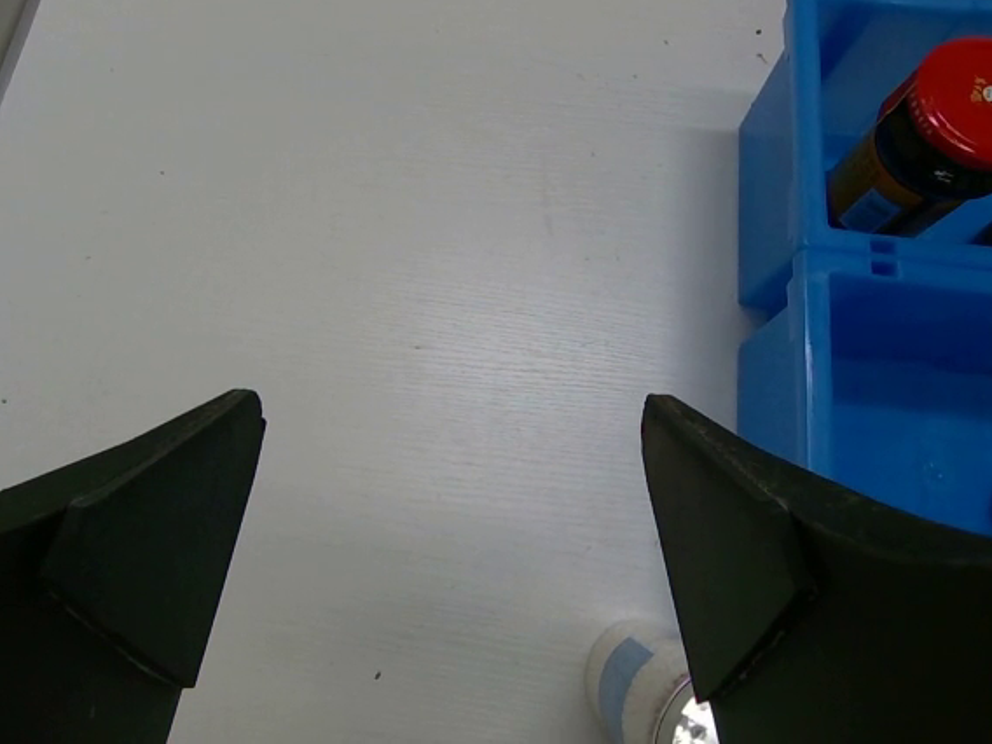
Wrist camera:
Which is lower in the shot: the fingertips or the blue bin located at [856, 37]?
In the shot, the fingertips appear lower than the blue bin located at [856, 37].

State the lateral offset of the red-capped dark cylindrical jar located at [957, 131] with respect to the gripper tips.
From here, 21.3 cm to the right.

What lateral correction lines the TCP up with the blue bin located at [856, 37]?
Probably 21.0 cm to the right.

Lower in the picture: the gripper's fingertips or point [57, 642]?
Point [57, 642] is lower in the picture.

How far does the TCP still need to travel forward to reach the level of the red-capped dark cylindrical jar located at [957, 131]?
17.1 cm ahead.

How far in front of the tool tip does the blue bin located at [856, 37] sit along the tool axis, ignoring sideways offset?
The blue bin located at [856, 37]: 27.4 cm.

